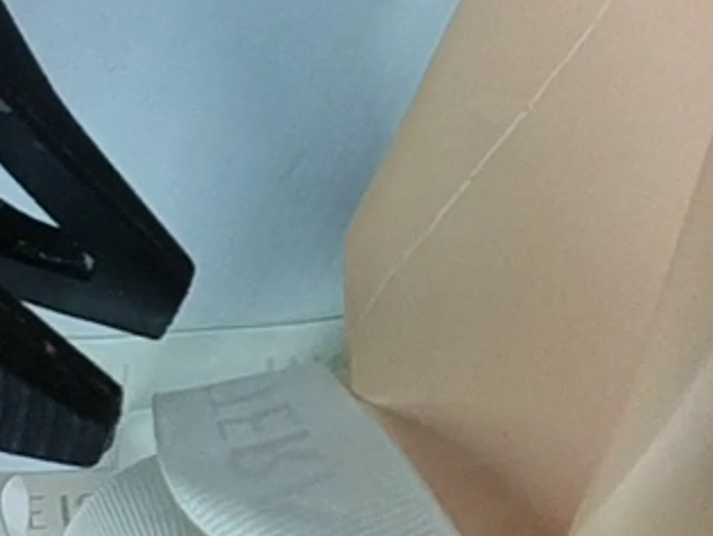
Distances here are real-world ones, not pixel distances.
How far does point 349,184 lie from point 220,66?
71mm

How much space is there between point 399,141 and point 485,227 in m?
0.034

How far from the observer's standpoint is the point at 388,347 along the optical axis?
0.554 feet

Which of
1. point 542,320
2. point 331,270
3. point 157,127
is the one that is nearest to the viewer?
point 542,320

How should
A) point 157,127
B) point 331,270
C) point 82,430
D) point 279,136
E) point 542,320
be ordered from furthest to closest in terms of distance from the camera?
point 157,127, point 279,136, point 331,270, point 542,320, point 82,430

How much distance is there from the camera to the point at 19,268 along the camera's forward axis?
0.397 feet

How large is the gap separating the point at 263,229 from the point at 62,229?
90 mm

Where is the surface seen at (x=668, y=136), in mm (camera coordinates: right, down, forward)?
(60, -24, 141)

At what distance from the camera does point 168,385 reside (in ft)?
0.669

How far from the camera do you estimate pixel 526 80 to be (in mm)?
166

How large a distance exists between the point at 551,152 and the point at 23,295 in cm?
10.6

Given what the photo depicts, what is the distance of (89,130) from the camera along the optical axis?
26.3cm

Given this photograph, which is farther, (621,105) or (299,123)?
(299,123)

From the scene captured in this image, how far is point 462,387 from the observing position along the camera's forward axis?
15.4 centimetres

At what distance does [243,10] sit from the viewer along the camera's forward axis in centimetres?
23.3

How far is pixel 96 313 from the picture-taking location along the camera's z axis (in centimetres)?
12.4

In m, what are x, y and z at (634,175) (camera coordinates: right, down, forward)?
(0.054, -0.017, 0.143)

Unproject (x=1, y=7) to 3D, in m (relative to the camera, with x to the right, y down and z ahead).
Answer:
(-0.055, -0.039, 0.107)

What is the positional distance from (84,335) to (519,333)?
0.141m

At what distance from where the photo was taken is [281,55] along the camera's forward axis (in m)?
0.217

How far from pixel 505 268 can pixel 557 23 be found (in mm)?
57

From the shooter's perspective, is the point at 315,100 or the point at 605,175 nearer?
the point at 605,175

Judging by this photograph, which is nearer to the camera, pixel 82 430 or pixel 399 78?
pixel 82 430
